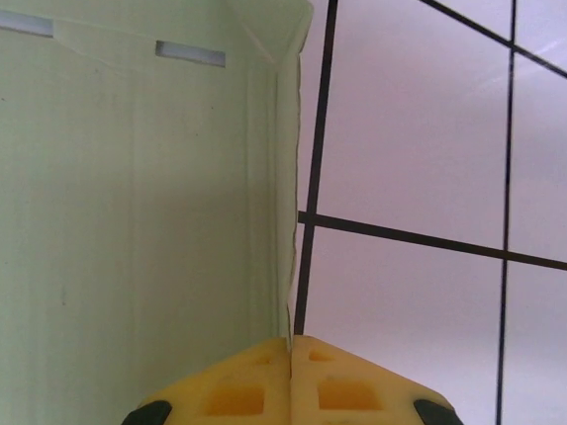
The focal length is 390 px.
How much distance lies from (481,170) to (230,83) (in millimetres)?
116

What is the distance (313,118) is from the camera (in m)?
0.134

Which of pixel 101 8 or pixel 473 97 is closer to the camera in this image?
pixel 101 8

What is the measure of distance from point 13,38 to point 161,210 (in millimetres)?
56

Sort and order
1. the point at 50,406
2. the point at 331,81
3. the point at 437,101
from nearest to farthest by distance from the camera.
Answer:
1. the point at 50,406
2. the point at 331,81
3. the point at 437,101

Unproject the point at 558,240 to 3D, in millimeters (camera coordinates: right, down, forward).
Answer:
(135, 14, 191)

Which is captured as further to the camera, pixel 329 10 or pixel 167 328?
pixel 329 10

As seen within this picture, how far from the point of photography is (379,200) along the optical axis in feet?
0.471

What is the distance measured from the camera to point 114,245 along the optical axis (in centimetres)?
10.3

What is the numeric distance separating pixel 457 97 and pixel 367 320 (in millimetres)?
103

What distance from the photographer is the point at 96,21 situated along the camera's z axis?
0.347ft

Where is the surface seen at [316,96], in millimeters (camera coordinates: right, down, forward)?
(11, -40, 135)

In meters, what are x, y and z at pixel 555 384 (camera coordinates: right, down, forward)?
(0.127, 0.081, 0.181)

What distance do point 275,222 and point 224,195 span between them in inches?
0.76

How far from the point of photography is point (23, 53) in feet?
0.320

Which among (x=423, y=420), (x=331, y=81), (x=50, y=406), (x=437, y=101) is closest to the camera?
(x=423, y=420)

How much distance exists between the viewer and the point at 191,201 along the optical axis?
0.113 m

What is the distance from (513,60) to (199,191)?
0.545 feet

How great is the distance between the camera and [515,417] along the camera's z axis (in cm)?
16.7

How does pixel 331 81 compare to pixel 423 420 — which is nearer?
pixel 423 420

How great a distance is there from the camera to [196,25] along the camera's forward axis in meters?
0.118

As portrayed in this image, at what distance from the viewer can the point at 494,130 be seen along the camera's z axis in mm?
176

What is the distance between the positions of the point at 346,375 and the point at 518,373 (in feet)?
0.460
